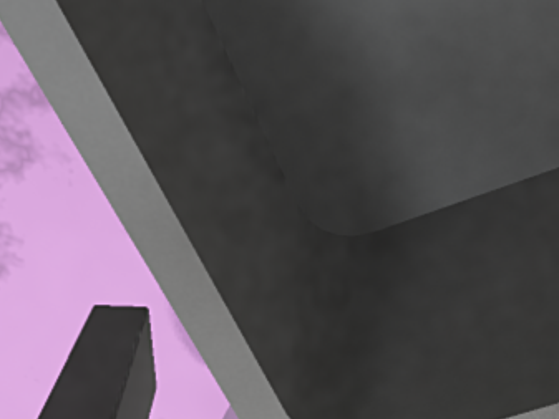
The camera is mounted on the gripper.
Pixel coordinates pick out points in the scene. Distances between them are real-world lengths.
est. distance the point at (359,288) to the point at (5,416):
0.11 m.
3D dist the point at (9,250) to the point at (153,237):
0.10 m.
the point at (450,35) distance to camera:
0.17 m.
